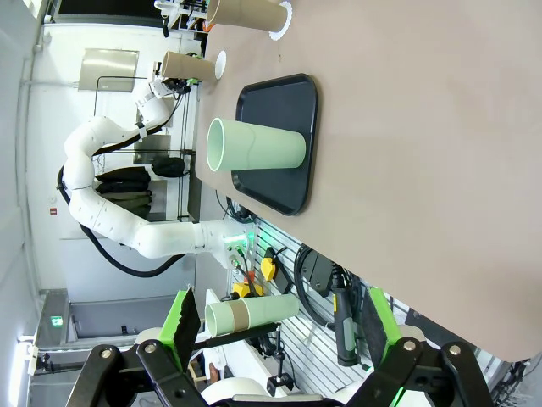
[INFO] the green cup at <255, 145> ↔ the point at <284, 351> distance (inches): 26.6
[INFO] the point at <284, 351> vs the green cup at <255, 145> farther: point at <284, 351>
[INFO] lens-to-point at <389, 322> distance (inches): 4.2
